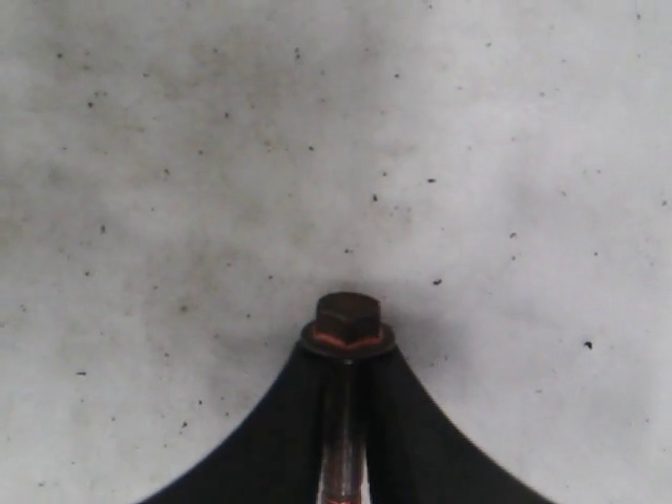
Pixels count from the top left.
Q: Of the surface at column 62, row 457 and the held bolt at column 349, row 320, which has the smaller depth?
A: the held bolt at column 349, row 320
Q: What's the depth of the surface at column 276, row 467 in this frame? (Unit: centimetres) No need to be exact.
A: 7cm
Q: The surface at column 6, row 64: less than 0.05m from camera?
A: no
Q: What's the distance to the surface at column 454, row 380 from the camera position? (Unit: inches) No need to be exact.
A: 5in
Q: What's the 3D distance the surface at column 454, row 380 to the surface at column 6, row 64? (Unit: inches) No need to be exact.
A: 5in
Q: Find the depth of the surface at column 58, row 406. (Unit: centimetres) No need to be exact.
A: 13cm
